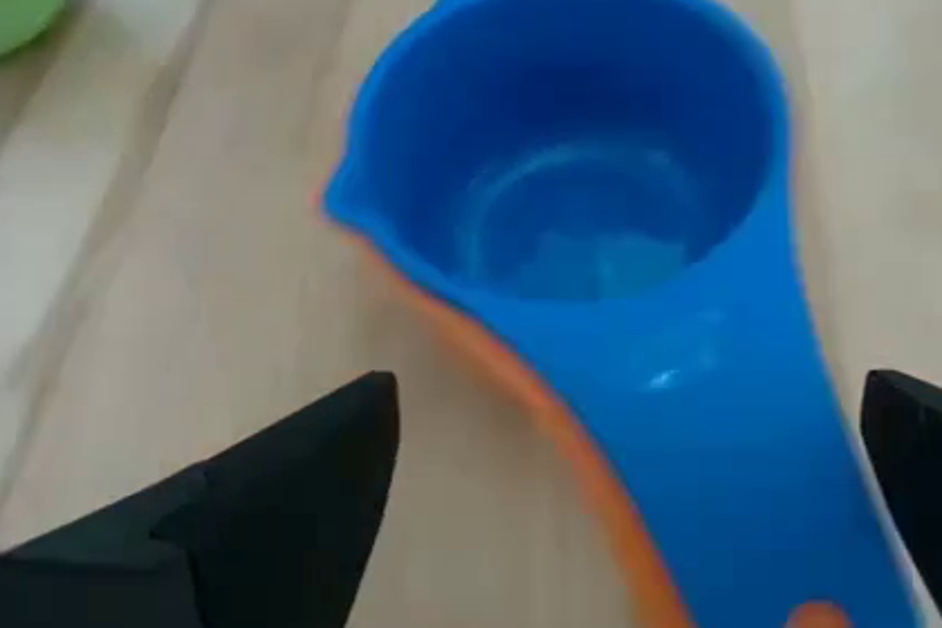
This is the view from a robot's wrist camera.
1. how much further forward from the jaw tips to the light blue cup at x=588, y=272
5.7 centimeters
